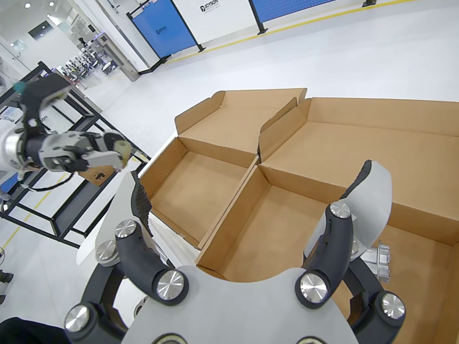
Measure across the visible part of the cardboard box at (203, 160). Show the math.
Real size: about 45.7 cm
Edge pixels: (163, 221), (251, 90)
Apparent size = sqrt((251 - 163)^2 + (221 - 90)^2) = 158 px
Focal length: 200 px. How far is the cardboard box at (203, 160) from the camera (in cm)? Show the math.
Distance = focal length * real size / apparent size = 200 * 45.7 / 158 = 57.8 cm
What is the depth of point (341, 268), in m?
0.063
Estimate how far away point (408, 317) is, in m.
0.214
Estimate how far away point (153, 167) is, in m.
0.561
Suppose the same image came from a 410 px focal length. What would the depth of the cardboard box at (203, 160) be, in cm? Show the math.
Distance = focal length * real size / apparent size = 410 * 45.7 / 158 = 118.6 cm
